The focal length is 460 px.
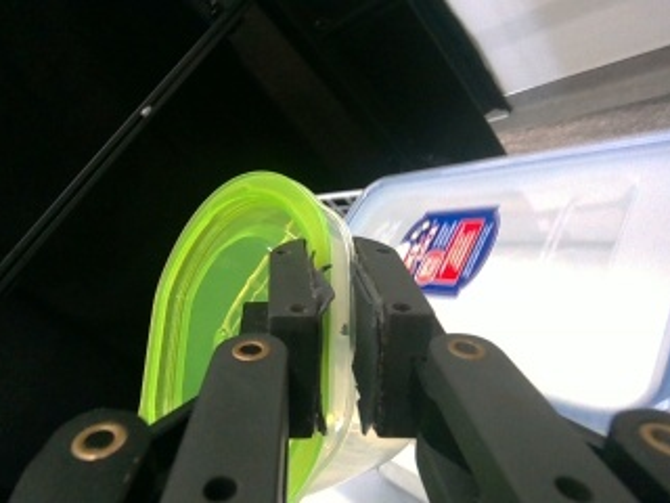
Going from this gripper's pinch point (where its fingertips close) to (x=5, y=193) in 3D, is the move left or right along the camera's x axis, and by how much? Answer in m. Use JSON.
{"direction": "left", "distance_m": 0.721}

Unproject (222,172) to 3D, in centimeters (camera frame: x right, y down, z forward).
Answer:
(-32.1, -22.4, 127.6)

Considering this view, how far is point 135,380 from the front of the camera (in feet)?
3.778

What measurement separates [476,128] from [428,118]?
0.143 m

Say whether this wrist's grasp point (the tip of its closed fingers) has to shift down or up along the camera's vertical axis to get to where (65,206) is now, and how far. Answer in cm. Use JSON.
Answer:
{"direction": "up", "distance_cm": 10.9}

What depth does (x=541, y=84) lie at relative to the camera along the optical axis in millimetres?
1728

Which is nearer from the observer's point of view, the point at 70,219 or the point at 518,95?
the point at 70,219

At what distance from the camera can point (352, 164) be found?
1.534 metres

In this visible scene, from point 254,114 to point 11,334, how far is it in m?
0.862

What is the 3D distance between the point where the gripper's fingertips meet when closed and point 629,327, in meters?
0.100

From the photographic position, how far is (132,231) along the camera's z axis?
112.4cm

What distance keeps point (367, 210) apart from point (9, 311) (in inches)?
40.48

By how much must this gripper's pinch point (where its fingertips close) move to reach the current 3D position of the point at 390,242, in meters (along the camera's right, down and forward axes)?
(0.032, -0.012, 0.138)

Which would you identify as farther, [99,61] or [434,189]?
[99,61]

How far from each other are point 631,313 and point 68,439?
0.158 metres

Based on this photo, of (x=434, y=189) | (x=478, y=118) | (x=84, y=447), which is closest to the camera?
(x=84, y=447)

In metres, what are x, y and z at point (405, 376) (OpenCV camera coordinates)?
(0.012, 0.021, 0.080)

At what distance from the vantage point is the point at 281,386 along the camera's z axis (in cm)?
6.4

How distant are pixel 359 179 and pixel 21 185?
998 mm

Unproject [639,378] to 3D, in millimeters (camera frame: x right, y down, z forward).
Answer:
(86, 36, 138)

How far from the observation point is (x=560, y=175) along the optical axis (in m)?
0.207

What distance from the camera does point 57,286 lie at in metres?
1.028

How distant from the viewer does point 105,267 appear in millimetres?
1093

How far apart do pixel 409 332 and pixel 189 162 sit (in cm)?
122.6

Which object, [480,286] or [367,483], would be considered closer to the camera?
[480,286]

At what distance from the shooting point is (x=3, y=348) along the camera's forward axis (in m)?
0.952

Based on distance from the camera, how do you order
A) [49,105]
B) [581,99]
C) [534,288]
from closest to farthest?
1. [534,288]
2. [49,105]
3. [581,99]
